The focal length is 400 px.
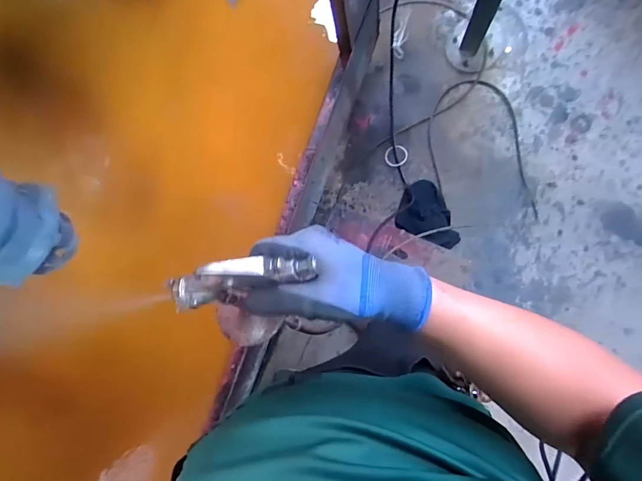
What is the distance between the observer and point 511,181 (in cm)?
141.8

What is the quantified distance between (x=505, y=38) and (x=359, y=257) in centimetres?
149.4

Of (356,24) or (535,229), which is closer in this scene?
(356,24)

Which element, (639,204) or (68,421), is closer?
(68,421)

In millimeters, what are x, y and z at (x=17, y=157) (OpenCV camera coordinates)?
(-864, -238, 1133)

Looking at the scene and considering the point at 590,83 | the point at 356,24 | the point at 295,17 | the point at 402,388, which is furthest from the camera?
the point at 590,83

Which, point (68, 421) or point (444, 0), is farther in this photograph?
point (444, 0)

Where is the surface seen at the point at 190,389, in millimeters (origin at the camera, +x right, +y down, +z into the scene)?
(-392, 449, 1191)

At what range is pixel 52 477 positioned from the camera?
1121 mm

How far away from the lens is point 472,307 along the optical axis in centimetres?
34.1

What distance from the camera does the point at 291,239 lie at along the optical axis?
342 mm

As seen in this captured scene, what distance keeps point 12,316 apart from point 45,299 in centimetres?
8.3

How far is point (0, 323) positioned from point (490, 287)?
59.35 inches

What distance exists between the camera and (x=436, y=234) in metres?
1.45

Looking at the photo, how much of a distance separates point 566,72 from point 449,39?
42.6 cm

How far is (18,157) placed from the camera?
3.717 feet

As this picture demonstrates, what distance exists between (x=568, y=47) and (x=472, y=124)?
434 mm

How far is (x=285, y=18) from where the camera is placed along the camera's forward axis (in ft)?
3.62

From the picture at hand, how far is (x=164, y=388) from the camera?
119.4cm

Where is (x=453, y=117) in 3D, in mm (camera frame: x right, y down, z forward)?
(485, -450, 1454)

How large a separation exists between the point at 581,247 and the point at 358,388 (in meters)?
1.32

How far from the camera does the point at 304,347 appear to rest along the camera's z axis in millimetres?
1474

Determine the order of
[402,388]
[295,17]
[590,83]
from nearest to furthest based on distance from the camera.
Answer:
[402,388] → [295,17] → [590,83]
